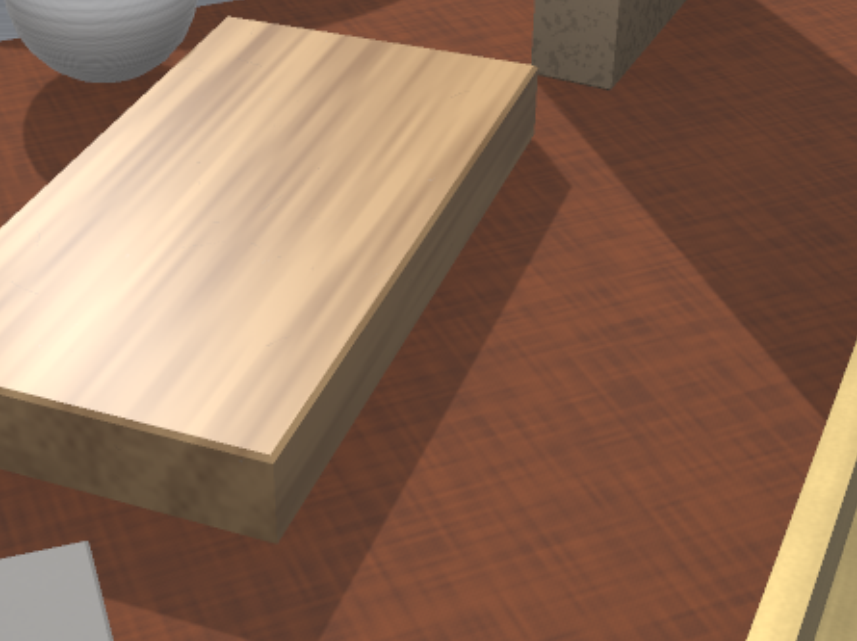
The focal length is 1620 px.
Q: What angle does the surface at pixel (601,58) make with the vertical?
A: ~0°
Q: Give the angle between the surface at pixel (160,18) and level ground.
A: ~87°
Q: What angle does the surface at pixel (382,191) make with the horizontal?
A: ~0°
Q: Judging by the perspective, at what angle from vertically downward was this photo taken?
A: ~55°
